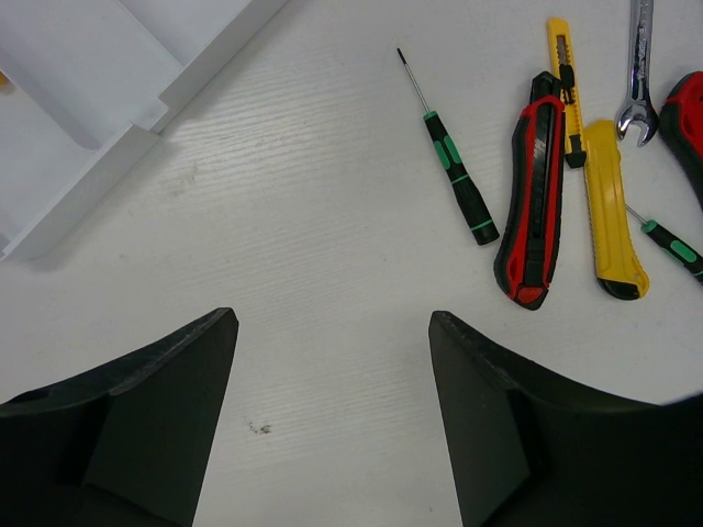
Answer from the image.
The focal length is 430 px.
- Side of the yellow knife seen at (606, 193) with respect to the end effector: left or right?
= right
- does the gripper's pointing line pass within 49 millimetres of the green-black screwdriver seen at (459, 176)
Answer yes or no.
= no
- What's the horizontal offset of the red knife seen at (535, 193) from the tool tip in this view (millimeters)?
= 131 to the right
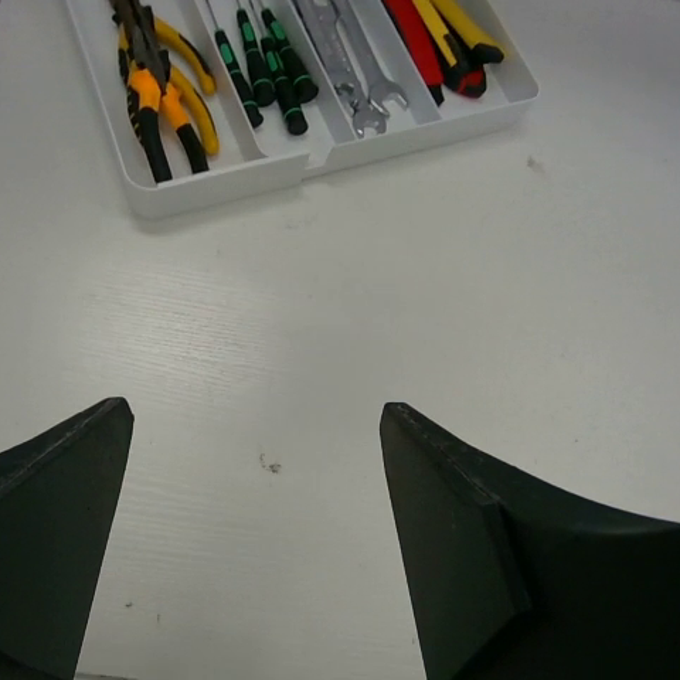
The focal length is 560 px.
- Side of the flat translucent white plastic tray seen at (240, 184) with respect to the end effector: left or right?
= left
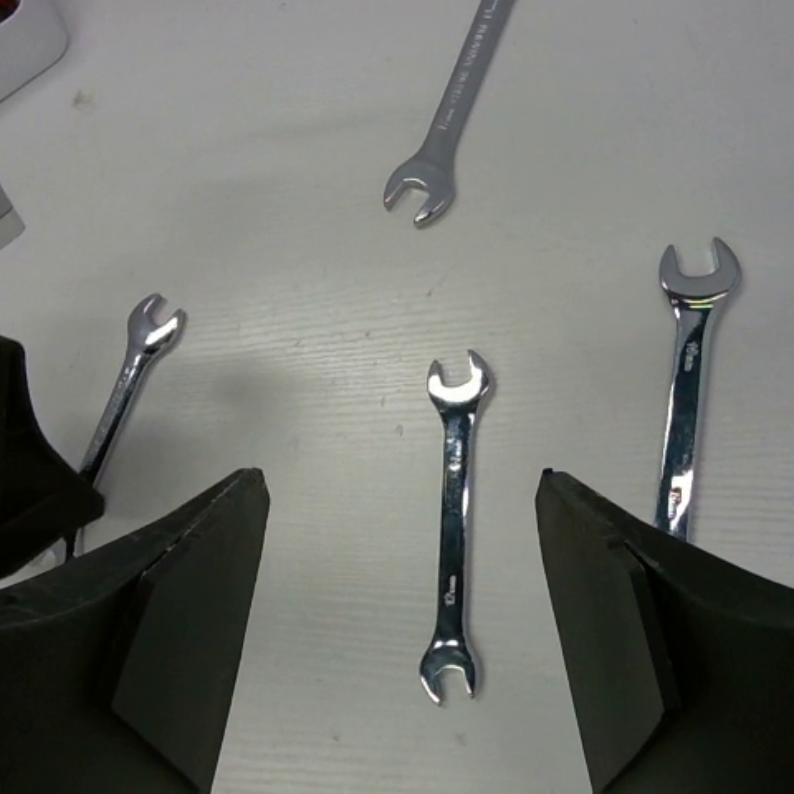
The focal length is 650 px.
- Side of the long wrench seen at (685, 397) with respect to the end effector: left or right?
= right
